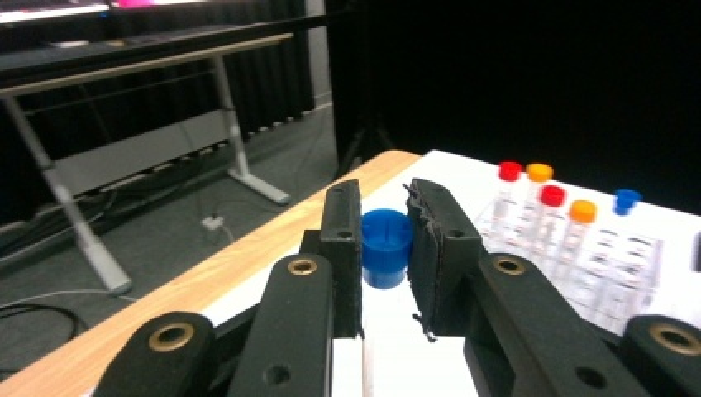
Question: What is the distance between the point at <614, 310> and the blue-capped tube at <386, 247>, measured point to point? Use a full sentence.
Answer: The Euclidean distance from the point at <614, 310> to the blue-capped tube at <386, 247> measures 32.3 cm.

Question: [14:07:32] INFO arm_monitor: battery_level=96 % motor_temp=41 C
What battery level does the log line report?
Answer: 96 %

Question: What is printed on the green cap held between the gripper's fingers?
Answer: The cap between the fingers is blue, not green, and no print can be seen on it.

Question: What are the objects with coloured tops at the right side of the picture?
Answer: They are clear tubes with red, orange and blue caps, standing in a clear rack.

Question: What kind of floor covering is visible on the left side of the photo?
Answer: Grey carpet

